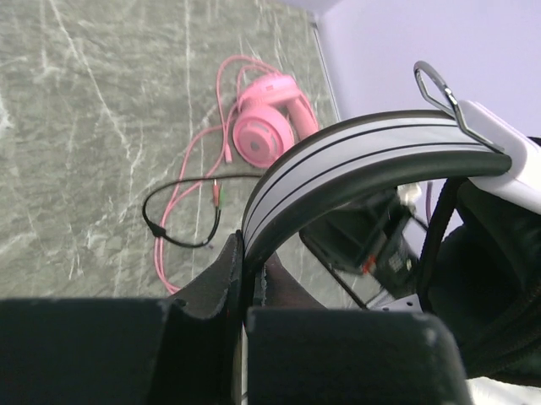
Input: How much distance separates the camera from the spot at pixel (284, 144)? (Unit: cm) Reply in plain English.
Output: From the lens, the spot at pixel (284, 144) is about 52.4cm away.
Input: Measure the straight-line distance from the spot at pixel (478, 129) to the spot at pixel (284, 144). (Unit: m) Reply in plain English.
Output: The real-world distance between the spot at pixel (478, 129) and the spot at pixel (284, 144) is approximately 0.434m.
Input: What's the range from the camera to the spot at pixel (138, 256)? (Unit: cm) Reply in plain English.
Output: The camera sees the spot at pixel (138, 256) at a depth of 44.0cm.
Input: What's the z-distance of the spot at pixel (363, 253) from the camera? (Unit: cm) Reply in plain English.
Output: The spot at pixel (363, 253) lies at roughly 33.5cm from the camera.
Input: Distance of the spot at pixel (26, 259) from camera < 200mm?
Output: No
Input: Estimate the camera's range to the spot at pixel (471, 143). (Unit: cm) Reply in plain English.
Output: Along the camera's viewing axis, the spot at pixel (471, 143) is 9.3cm out.
